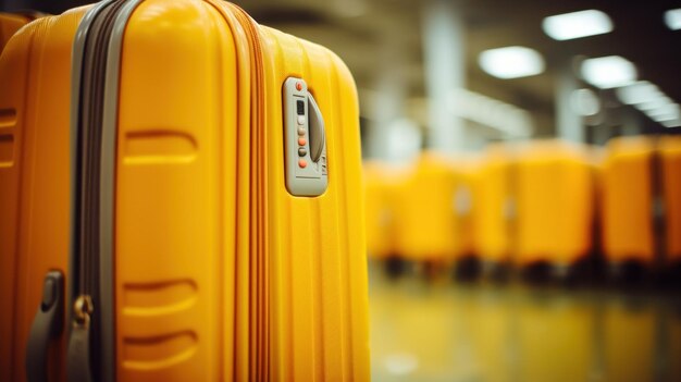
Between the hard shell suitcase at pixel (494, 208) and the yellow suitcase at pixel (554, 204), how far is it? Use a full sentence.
Measured point to point, the yellow suitcase at pixel (554, 204) and the hard shell suitcase at pixel (494, 208) are 0.30 meters apart.

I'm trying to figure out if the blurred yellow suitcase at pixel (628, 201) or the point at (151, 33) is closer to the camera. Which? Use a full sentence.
Of the blurred yellow suitcase at pixel (628, 201) and the point at (151, 33), the lower depth value goes to the point at (151, 33).

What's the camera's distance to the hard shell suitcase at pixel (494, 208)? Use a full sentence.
The hard shell suitcase at pixel (494, 208) is at a depth of 2.95 meters.

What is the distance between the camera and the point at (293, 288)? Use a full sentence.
The range from the camera to the point at (293, 288) is 1.21 meters.

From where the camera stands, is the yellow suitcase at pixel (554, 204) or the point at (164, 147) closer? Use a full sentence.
Weighing the yellow suitcase at pixel (554, 204) against the point at (164, 147) for camera distance, the nearer is the point at (164, 147).

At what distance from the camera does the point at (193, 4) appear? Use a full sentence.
Along the camera's viewing axis, the point at (193, 4) is 1.14 meters out.

